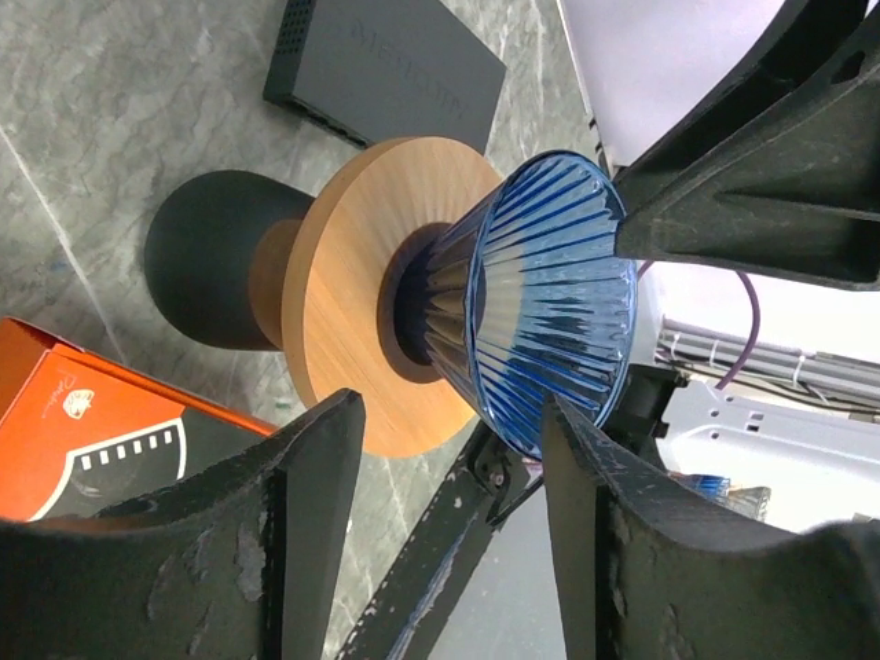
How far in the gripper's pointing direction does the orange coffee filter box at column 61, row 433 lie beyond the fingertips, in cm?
2.2 centimeters along the approach axis.
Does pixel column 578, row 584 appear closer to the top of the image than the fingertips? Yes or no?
No.
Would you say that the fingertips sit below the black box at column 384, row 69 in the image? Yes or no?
Yes.
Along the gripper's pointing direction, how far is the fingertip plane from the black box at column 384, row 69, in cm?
That'd be 24.5 centimeters.
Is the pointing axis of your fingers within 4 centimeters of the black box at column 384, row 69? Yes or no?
No
